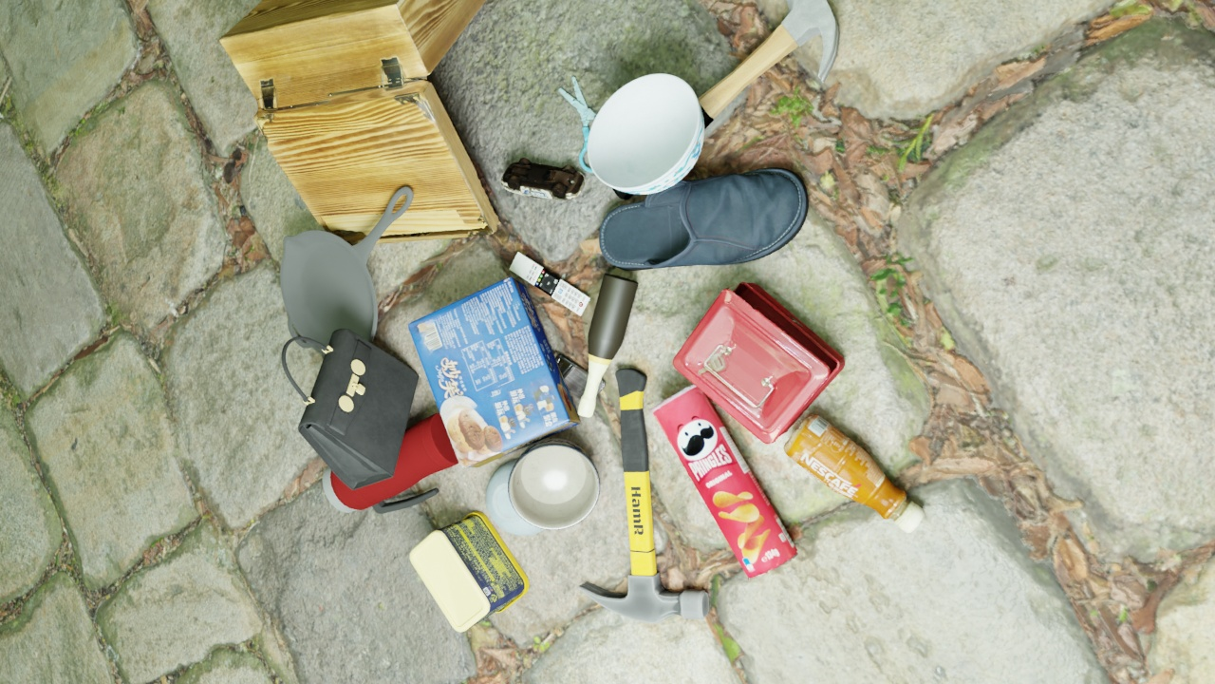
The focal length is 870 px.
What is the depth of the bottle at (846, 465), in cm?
98.8
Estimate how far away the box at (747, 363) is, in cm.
101.7
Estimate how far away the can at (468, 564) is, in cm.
117.4
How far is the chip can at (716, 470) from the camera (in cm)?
104.4
